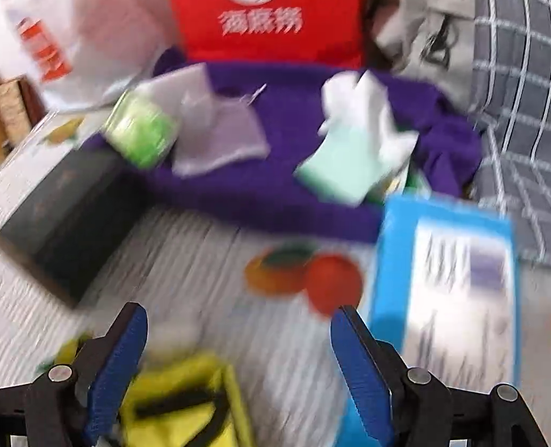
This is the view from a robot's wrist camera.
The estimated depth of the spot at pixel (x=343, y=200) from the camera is 21.8 cm.
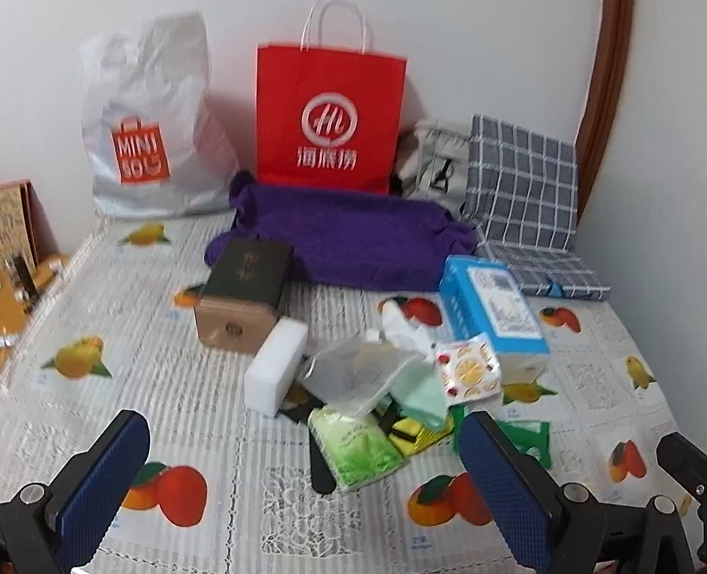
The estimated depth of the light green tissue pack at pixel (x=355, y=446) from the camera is 26.9 cm.
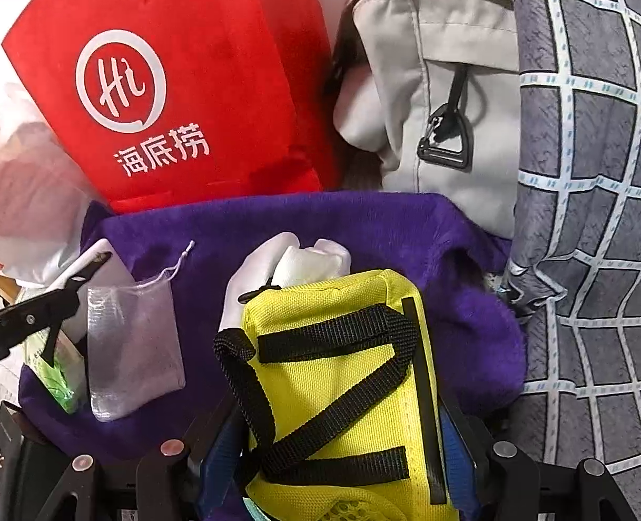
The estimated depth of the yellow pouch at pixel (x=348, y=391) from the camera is 9.7 cm.
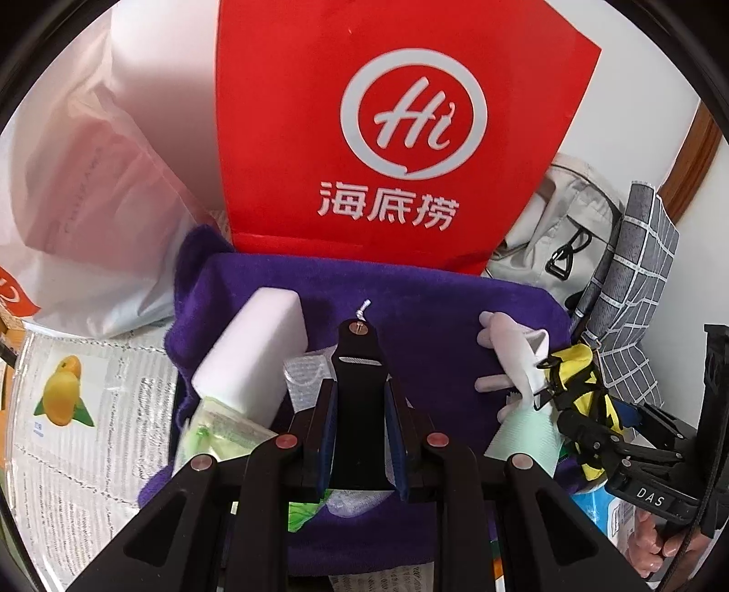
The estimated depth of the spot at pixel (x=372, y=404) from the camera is 11.6 cm.
